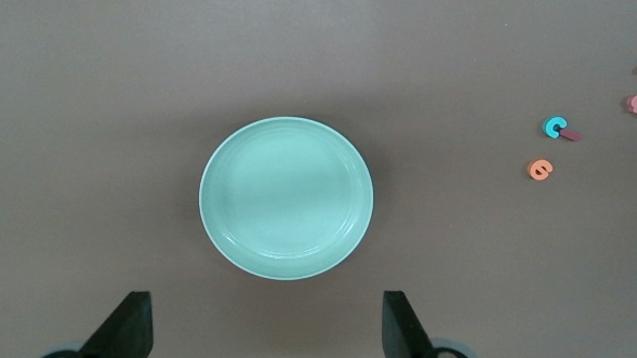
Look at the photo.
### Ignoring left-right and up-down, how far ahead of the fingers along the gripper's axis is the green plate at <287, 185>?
Along the tool axis, the green plate at <287, 185> sits beyond the tool tip by 12.9 in.

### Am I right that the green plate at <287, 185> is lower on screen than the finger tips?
No.

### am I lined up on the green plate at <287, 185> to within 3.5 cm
yes

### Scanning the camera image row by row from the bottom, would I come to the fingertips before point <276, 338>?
No.

